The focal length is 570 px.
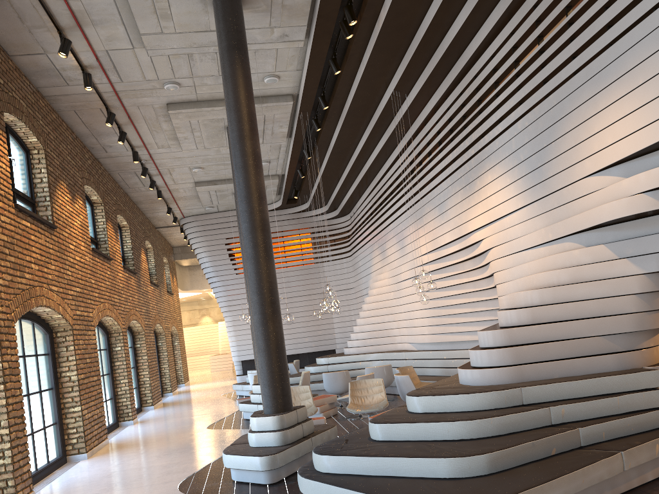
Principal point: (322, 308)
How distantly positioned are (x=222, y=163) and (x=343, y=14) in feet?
22.6

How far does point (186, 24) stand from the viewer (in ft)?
25.3

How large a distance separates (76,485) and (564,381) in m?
6.28

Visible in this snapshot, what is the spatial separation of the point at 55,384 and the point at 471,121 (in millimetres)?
7856

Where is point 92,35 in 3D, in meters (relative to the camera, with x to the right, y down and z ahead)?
(-3.22, -3.81, 7.93)

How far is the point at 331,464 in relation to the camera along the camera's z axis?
5.03m

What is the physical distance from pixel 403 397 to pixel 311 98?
5.74m

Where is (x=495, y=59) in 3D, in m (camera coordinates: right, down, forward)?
(2.30, -3.31, 7.55)

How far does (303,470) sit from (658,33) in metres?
4.84

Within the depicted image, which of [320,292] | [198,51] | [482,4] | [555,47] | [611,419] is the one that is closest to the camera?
[611,419]

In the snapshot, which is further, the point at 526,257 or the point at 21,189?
the point at 21,189

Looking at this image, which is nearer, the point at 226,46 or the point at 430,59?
the point at 226,46

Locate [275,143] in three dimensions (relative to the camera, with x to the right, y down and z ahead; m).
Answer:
(-1.09, -3.78, 12.96)

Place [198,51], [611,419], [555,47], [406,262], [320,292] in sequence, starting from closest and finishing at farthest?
[611,419]
[555,47]
[198,51]
[406,262]
[320,292]

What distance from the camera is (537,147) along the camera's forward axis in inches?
263

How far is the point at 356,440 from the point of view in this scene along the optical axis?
5.49m

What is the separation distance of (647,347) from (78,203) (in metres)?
9.82

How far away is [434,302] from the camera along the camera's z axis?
37.8ft

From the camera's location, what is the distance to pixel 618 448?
4738mm

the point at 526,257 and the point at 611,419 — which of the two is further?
the point at 526,257

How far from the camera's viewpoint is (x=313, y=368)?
47.9ft

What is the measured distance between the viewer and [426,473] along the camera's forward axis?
453 cm

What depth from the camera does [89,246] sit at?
37.4ft
